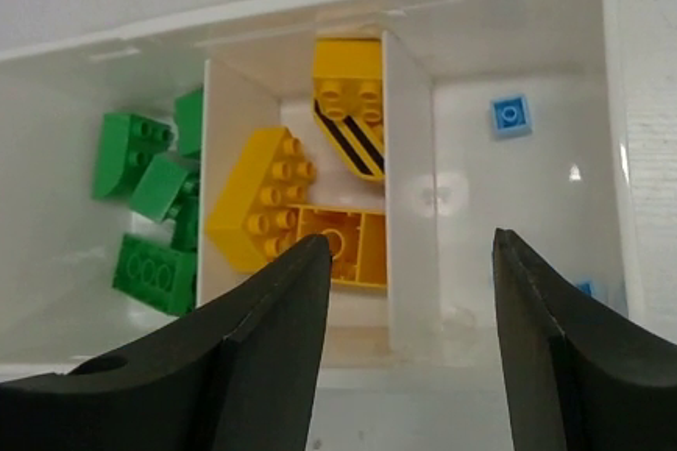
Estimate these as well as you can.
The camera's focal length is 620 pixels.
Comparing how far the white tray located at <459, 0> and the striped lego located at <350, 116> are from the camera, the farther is the striped lego.
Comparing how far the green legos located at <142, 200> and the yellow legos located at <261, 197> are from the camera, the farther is the green legos.
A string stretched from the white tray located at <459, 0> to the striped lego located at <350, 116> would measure 8 cm.
